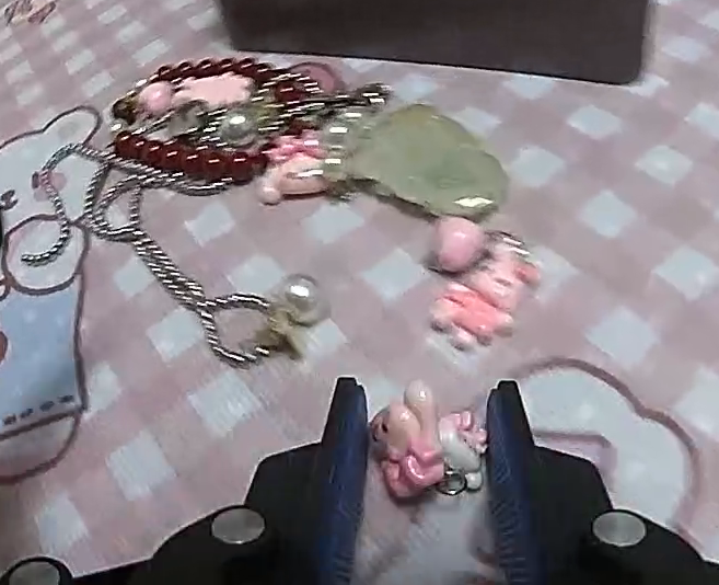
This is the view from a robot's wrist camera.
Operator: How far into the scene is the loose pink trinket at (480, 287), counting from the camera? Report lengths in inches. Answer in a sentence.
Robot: The depth is 5.6 in.
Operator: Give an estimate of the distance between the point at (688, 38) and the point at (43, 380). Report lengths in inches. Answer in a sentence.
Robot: I get 8.4 in.
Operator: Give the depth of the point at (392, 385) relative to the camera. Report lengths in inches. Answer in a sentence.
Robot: The depth is 5.5 in.
